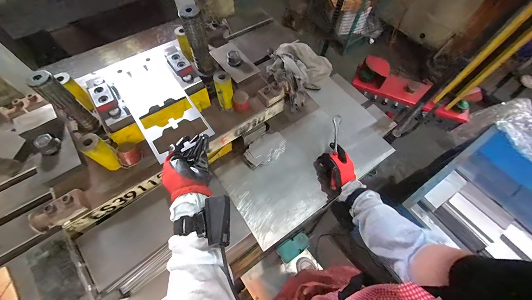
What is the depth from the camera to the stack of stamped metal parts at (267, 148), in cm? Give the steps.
Edge pixels: (244, 162), (283, 137)
Physical size across the view ≈ 13.7 cm
Size in the image = √((283 − 244)² + (162 − 137)²) = 46 px
Focal length ≈ 230 px
Depth = focal length × physical size ÷ size in the image = 230 × 13.7 ÷ 46 = 68.5 cm
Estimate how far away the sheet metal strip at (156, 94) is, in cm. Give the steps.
Edge pixels: (118, 78), (164, 159)
Physical size across the view ≈ 20.5 cm
Size in the image = √((164 − 118)² + (159 − 78)²) = 93 px
Depth = focal length × physical size ÷ size in the image = 230 × 20.5 ÷ 93 = 50.7 cm
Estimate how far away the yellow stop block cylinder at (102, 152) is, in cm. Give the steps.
Edge pixels: (80, 137), (121, 167)
Physical size across the view ≈ 10.7 cm
Size in the image = √((121 − 80)² + (167 − 137)²) = 51 px
Depth = focal length × physical size ÷ size in the image = 230 × 10.7 ÷ 51 = 48.3 cm
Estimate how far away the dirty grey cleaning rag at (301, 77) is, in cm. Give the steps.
Edge pixels: (331, 63), (290, 106)
Physical size across the view ≈ 20.7 cm
Size in the image = √((331 − 290)² + (106 − 63)²) = 59 px
Depth = focal length × physical size ÷ size in the image = 230 × 20.7 ÷ 59 = 80.7 cm
